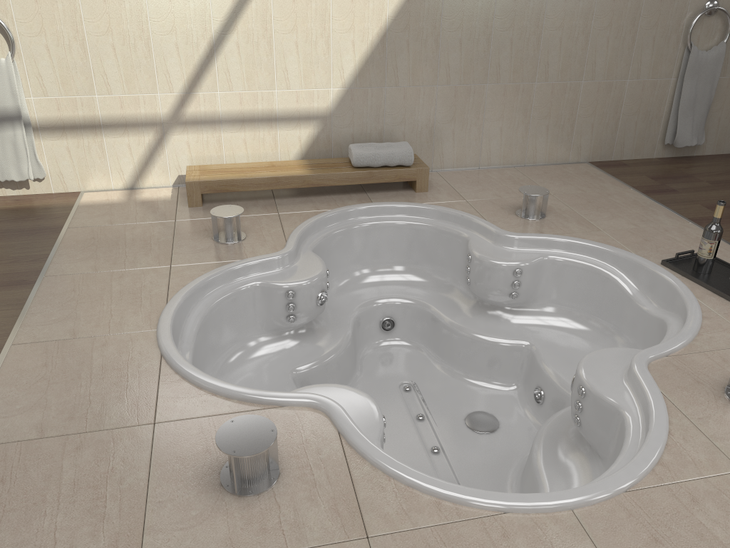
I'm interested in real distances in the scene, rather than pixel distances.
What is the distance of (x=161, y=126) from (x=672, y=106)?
3060 mm

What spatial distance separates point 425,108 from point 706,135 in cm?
194

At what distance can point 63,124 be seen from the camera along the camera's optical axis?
3237 mm

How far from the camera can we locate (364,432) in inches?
71.8

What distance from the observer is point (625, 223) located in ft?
10.2

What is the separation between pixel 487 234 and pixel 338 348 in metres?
0.90

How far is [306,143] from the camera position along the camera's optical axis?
356 cm

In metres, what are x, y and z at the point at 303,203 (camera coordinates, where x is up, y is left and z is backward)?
(0.37, 0.32, -3.31)

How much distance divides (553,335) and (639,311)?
402 millimetres

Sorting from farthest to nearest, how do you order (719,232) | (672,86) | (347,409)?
(672,86) → (719,232) → (347,409)

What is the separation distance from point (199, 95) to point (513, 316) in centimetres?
197

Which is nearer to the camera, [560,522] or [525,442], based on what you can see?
[560,522]

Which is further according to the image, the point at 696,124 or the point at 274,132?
the point at 696,124

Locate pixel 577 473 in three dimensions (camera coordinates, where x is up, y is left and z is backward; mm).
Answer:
(-676, -719, -2145)

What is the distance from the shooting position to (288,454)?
1.67 metres

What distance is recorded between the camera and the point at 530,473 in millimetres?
2247

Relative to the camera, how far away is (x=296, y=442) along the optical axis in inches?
67.5

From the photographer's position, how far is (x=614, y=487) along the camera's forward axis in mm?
1563

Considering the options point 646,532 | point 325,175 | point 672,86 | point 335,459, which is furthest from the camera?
point 672,86

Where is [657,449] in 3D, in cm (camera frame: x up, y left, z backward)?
(-47, -78, -168)

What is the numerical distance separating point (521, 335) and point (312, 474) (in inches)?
62.8

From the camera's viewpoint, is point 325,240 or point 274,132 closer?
point 325,240

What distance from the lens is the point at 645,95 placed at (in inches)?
153
